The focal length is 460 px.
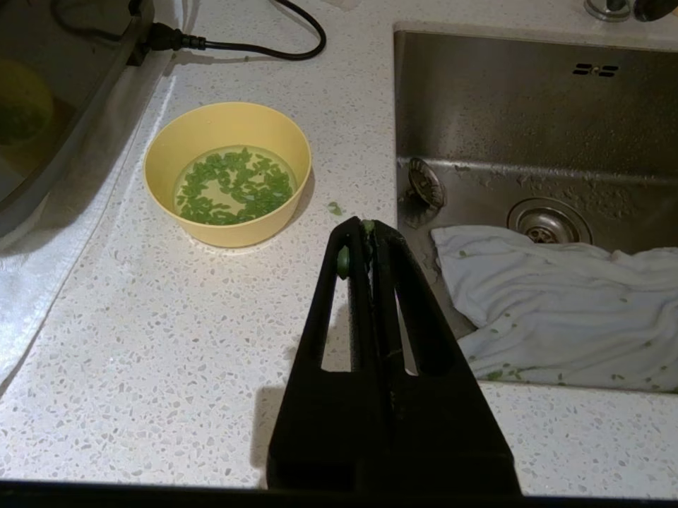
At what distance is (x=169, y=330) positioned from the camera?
0.313m

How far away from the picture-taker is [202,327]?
314mm

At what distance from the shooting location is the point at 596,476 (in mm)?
271

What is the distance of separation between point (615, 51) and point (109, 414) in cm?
55.9

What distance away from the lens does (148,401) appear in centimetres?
28.9

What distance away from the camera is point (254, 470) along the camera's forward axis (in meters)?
0.266

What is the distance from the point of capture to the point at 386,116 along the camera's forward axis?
391 millimetres

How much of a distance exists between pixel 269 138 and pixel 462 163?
328mm

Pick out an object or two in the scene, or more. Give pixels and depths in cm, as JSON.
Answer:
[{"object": "bowl", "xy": [227, 173], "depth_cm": 35.6}]

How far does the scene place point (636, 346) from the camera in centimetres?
46.5

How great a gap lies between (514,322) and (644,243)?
8.14 inches

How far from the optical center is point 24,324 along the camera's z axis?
1.041ft

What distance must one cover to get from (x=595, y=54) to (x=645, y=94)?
3.16 inches

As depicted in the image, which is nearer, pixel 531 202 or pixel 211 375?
pixel 211 375

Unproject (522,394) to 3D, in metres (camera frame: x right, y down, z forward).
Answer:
(0.120, 0.092, 0.299)

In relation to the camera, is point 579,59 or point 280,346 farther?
point 579,59

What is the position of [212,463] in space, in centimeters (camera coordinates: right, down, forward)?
(-7.6, 12.6, 26.9)
